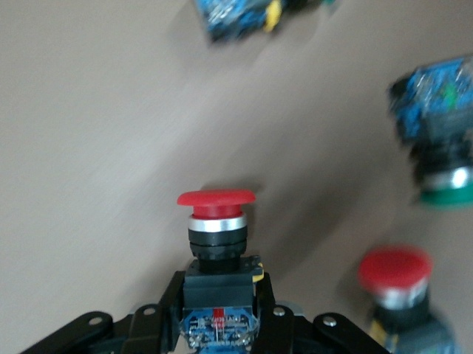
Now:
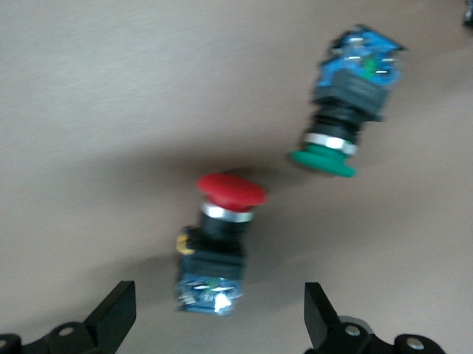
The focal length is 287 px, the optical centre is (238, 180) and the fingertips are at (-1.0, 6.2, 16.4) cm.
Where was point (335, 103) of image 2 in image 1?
[438, 144]
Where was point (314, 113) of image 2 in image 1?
[420, 165]
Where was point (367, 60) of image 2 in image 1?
[444, 91]
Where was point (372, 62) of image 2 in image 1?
[449, 89]
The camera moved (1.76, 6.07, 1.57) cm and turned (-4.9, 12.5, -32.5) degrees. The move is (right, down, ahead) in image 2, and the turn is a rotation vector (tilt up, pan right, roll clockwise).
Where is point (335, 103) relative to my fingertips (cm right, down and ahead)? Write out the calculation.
Same point in image 1: (438, 144)
Lens distortion: small
With the camera's turn undone = (438, 144) rotated by (4.9, -12.5, 32.5) degrees = (355, 210)
Disparity in y = 210 - 103 = 107 px
Pixels from centre = 210 - 180 = 30 px
Depth = (focal length · move down - pixels from centre · move ahead) / disparity = (287 · 6.07 - 30 · 1.57) / 107 = (1742.09 - 47.1) / 107 = 1694.99 / 107 = 15.8 cm
Right of the camera = (x - centre x) · depth / focal length = (335 - 238) · 15.8 / 287 = 5.3 cm
Down from the camera = (y - centre y) · depth / focal length = (103 - 180) · 15.8 / 287 = -4.2 cm
From the fingertips = (right, down, depth) - fingertips = (5.3, -4.2, 15.8) - (-1.0, 6.2, 16.4) = (6.3, -10.4, -0.6) cm
Between the fingers? no
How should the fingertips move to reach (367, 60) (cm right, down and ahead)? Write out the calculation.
Same point in image 1: (444, 91)
Lens distortion: small
With the camera's turn undone = (444, 91) rotated by (4.9, -12.5, 32.5) degrees = (384, 174)
Disparity in y = 174 - 60 = 114 px
Pixels from centre = 174 - 180 = -6 px
Depth = (focal length · move down - pixels from centre · move ahead) / disparity = (287 · 6.07 - (-6) · 1.57) / 114 = (1742.09 - (-9.42)) / 114 = 1751.51 / 114 = 15.4 cm
Right of the camera = (x - centre x) · depth / focal length = (367 - 238) · 15.4 / 287 = 6.9 cm
Down from the camera = (y - centre y) · depth / focal length = (60 - 180) · 15.4 / 287 = -6.4 cm
From the fingertips = (right, down, depth) - fingertips = (6.9, -6.4, 15.4) - (-1.0, 6.2, 16.4) = (7.9, -12.6, -1.0) cm
Between the fingers? no
